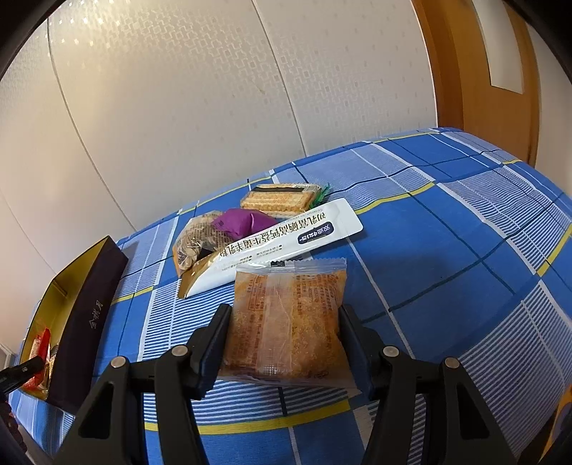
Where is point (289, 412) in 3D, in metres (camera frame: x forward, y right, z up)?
(0.098, 0.003, -0.090)

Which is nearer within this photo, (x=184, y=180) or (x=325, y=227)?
(x=325, y=227)

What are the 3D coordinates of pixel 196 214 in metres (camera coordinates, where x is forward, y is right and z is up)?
(0.312, -0.135, 0.055)

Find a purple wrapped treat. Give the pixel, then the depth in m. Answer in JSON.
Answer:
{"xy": [243, 222], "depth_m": 0.189}

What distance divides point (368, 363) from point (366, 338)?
0.01m

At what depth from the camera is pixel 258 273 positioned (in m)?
0.13

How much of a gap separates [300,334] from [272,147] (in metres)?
0.35

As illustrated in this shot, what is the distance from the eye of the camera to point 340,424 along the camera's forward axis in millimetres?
85

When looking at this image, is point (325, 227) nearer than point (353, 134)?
Yes

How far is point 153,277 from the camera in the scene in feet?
0.76

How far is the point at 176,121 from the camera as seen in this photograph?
28.9cm

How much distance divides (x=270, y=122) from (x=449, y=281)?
0.35 m

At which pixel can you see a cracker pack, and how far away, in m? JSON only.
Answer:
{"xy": [279, 200], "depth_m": 0.231}

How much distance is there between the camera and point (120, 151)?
0.28m

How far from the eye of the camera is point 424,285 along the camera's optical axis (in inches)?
4.96

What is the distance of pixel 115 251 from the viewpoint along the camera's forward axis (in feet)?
0.87

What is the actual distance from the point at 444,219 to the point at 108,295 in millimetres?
402

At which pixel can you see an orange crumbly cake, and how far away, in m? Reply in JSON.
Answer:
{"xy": [286, 322], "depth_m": 0.102}

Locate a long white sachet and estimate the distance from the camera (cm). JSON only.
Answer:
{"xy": [279, 243], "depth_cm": 17.9}

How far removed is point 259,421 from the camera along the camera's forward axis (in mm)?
97

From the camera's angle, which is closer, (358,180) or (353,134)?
(358,180)
